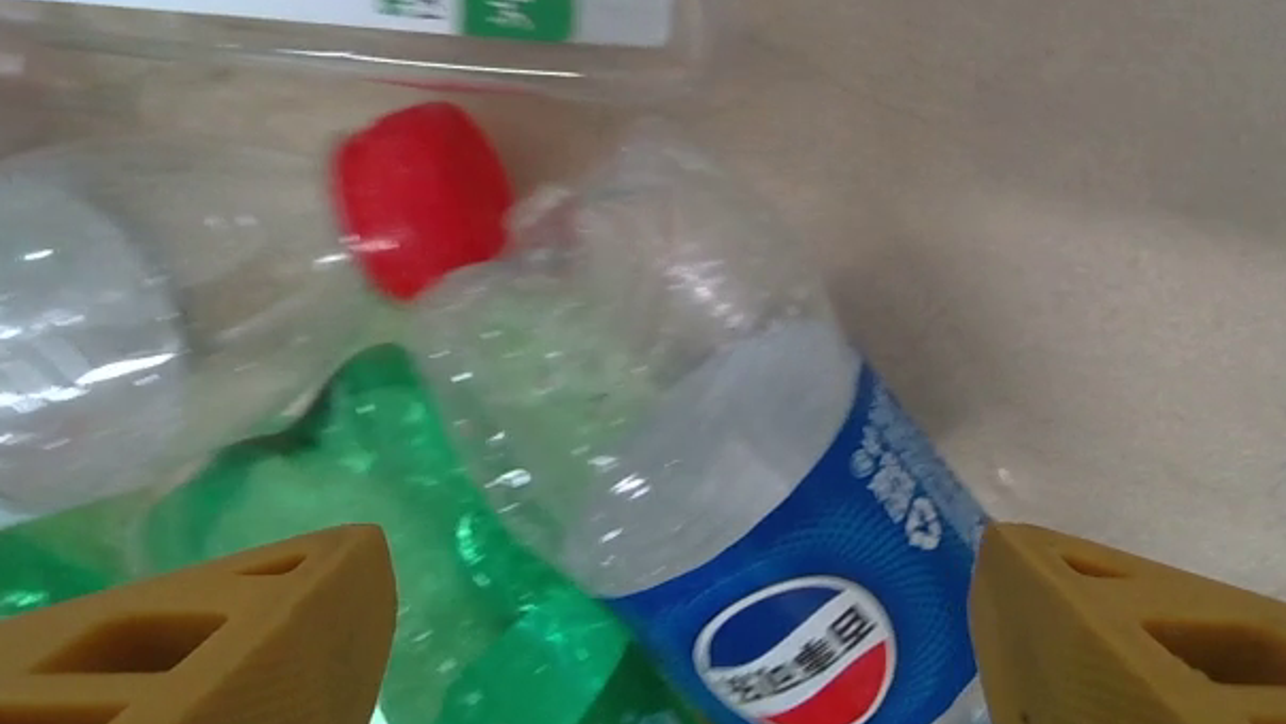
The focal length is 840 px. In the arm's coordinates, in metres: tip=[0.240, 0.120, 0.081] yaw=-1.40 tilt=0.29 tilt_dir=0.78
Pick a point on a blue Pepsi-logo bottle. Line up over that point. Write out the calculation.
Blue Pepsi-logo bottle: pixel (820, 597)
Where the gripper would land: (701, 501)
Offset right in the image ≈ 0.015 m
Offset up in the image ≈ -0.013 m
Image right, in the arm's axes = (cos(yaw), sin(yaw)) = (cos(-1.40), sin(-1.40)) = (0.170, -0.985)
Image up, in the arm's axes = (-sin(yaw), cos(yaw)) = (0.985, 0.170)
Move = offset right · image right + offset up · image up = 0.015 · (0.170, -0.985) + (-0.013) · (0.985, 0.170) = (-0.010, -0.017) m
Goal = tip + move = (0.240, 0.120) + (-0.010, -0.017) = (0.230, 0.103) m
Length of the move = √((-0.010)² + (-0.017)²) = 0.01972 m
Lined up before the move (within 0.02 m)? 0.01972 < 0.02, so yes
